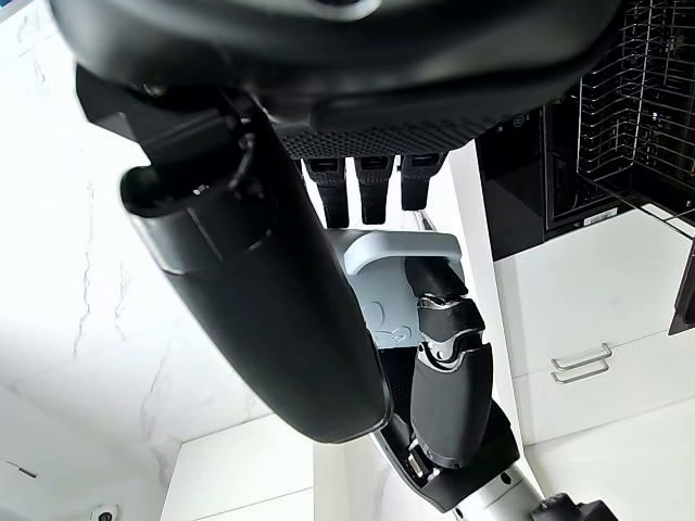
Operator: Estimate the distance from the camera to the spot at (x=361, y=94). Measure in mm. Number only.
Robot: 52
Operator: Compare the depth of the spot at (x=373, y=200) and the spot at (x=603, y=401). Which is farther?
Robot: spot at (x=603, y=401)
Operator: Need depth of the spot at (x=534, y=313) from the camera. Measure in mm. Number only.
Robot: 673
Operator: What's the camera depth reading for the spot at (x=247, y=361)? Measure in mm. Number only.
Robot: 73
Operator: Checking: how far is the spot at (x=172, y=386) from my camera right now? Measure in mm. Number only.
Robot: 1355
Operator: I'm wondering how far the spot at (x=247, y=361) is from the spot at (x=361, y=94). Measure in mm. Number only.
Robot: 58
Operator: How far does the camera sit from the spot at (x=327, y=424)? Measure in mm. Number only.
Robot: 87
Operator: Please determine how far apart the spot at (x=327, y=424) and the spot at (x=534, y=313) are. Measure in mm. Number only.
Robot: 708
